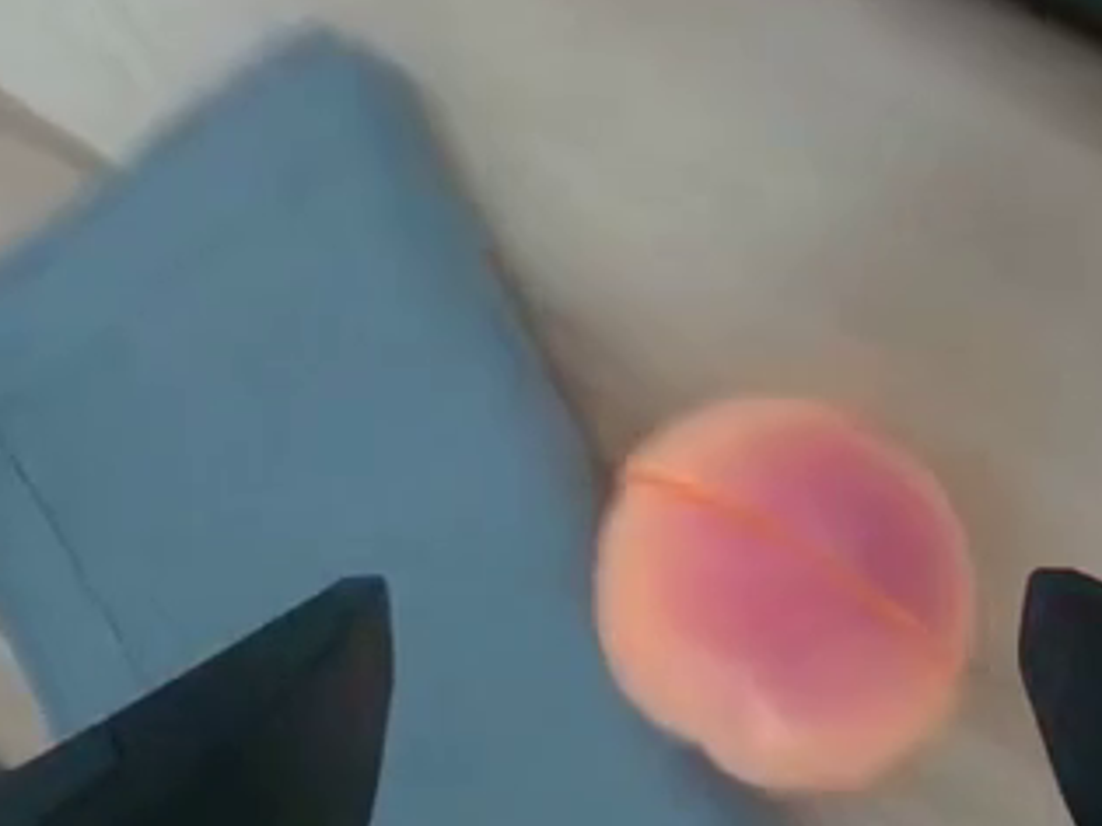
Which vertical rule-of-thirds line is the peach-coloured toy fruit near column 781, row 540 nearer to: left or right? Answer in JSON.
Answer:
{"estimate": "right"}
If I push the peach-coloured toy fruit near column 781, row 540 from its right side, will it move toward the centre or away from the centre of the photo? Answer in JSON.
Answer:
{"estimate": "toward the centre"}
